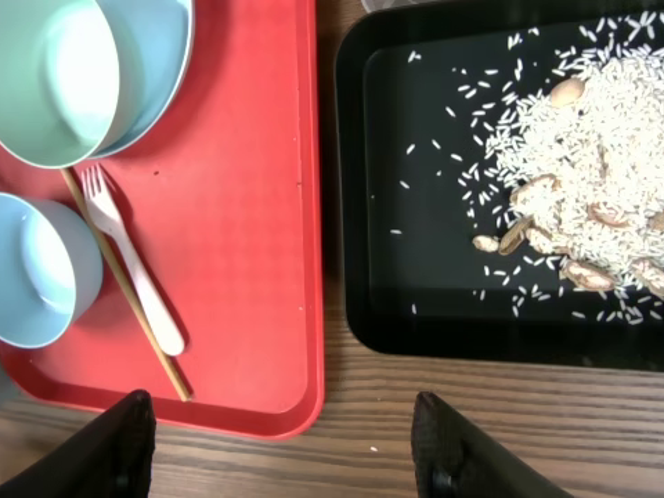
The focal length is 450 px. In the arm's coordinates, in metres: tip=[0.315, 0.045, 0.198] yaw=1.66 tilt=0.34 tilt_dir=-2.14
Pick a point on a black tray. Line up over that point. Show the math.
Black tray: at (419, 313)
Spot straight below the gripper: (370, 234)
Gap right in the picture ≈ 0.034 m
Gap up in the picture ≈ -0.051 m
Picture right, in the arm's axes = (cos(yaw), sin(yaw)) = (cos(1.66), sin(1.66)) = (-0.089, 0.996)
Picture up, in the arm's axes = (-sin(yaw), cos(yaw)) = (-0.996, -0.089)
Move = gap right × picture right + gap up × picture up = 0.034 × (-0.089, 0.996) + (-0.051) × (-0.996, -0.089) = (0.048, 0.038) m
Goal = tip + move = (0.315, 0.045) + (0.048, 0.038) = (0.363, 0.083) m
Length of the move = √(0.048² + 0.038²) = 0.061 m
Lined up before the move (within 0.02 m)? 0.061 ≥ 0.02, so no
